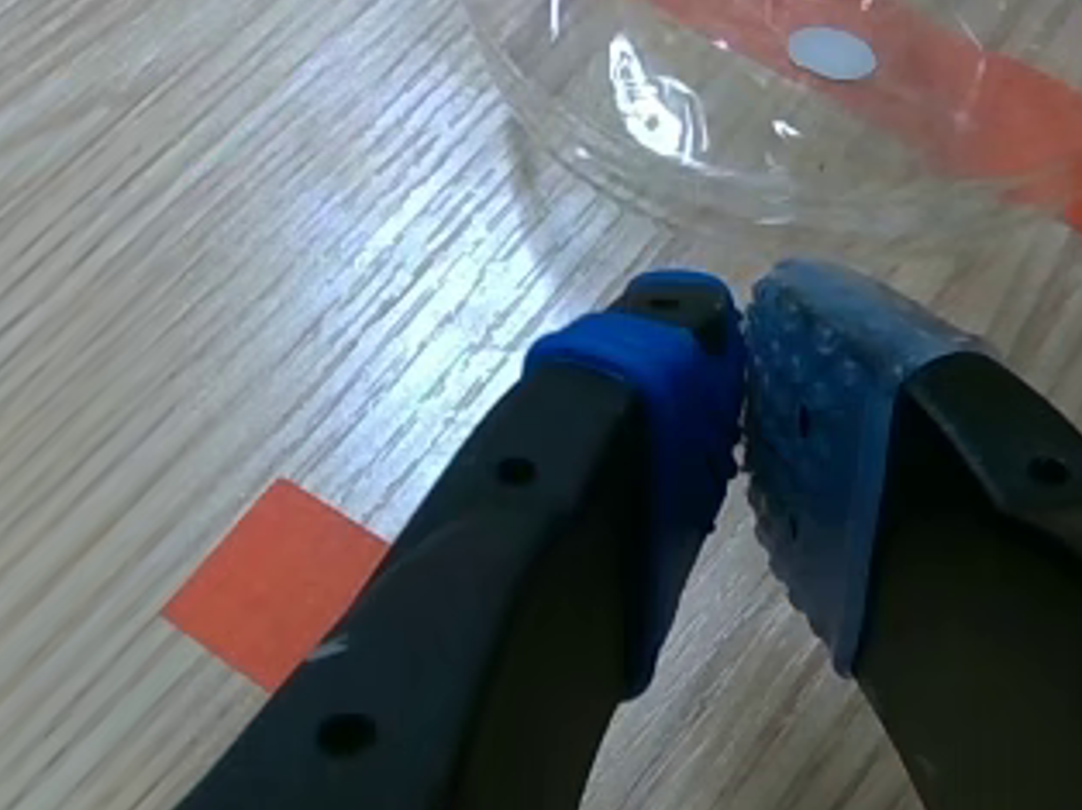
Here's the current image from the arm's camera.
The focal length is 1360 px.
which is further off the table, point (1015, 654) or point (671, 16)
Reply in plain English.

It's point (1015, 654).

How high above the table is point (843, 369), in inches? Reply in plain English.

Its height is 1.8 inches.

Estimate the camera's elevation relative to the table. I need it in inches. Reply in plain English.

The camera is at 5.5 inches.

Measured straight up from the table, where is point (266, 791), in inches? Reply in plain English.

Its height is 2.9 inches.

